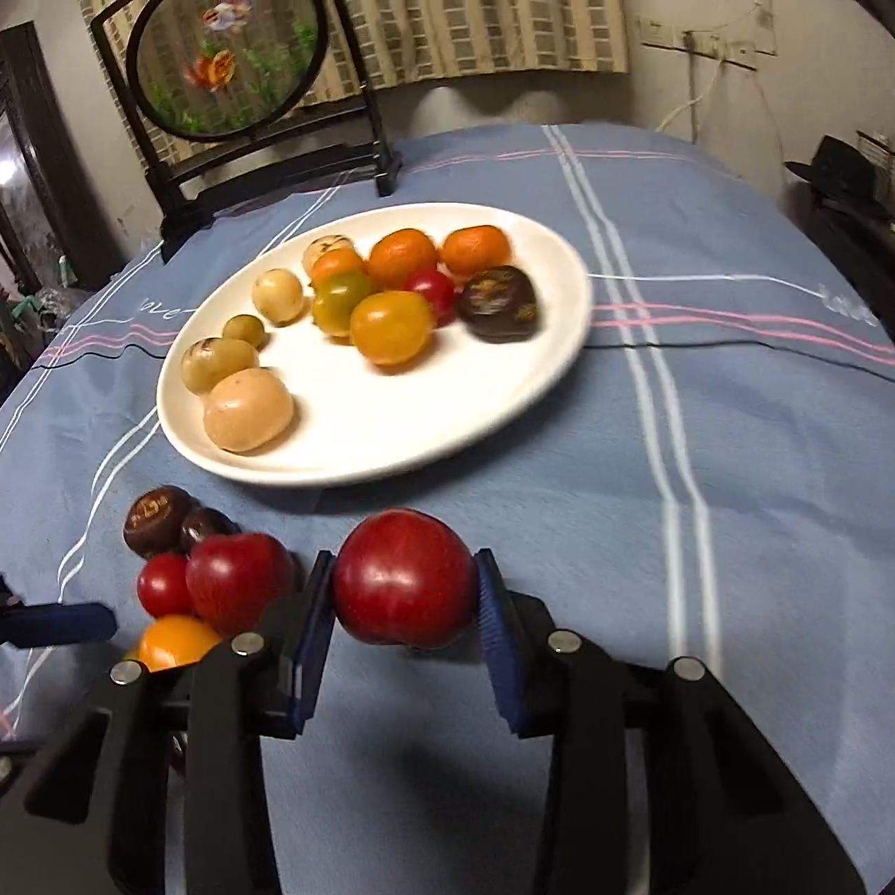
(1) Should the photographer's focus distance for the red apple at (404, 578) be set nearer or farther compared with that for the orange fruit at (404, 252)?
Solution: nearer
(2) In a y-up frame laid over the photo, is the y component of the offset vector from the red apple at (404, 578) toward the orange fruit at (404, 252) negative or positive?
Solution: positive
